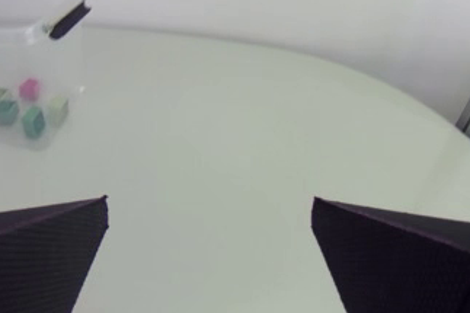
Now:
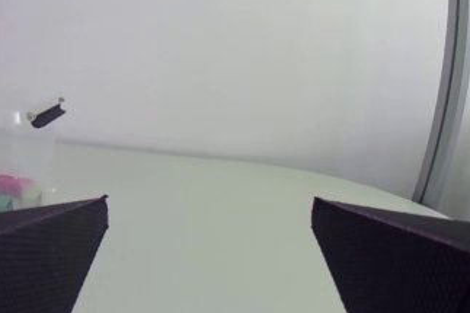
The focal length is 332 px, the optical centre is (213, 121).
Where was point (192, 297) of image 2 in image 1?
[223, 224]
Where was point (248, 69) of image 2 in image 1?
out of view
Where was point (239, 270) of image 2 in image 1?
[274, 192]
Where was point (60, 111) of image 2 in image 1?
[84, 10]
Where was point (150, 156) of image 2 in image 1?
[189, 40]
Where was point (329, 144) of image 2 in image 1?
[381, 44]
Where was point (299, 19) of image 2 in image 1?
out of view
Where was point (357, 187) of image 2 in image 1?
[404, 98]
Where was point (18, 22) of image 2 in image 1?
out of view
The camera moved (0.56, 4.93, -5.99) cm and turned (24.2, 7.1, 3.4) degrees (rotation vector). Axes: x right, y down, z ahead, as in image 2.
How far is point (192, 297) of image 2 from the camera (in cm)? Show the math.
Same point in image 1: (223, 224)
Lens distortion: too large to triangulate
Estimated depth ~ 33.2 cm
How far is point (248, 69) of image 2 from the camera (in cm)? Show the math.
Same point in image 1: out of view, so can't triangulate
Estimated depth ~ 78.5 cm
